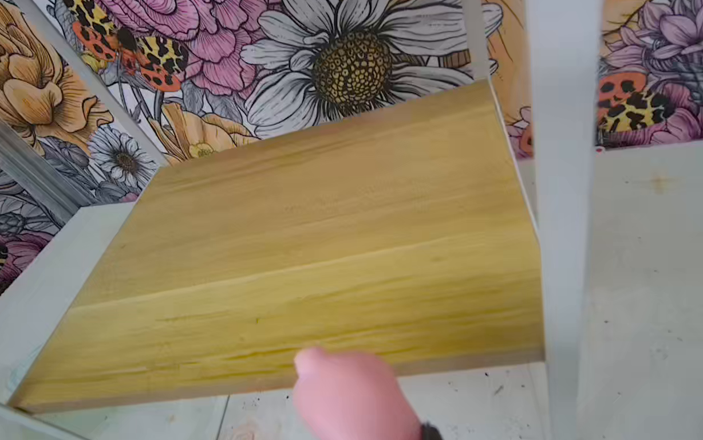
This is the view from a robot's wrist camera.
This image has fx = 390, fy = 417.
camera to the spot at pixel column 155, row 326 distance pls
22.5 cm
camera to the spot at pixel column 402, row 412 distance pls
8.2 cm
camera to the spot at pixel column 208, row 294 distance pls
22.6 cm
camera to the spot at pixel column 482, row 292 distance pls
16.3 cm
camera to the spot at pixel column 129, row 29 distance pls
49.9 cm
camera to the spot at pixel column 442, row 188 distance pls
21.5 cm
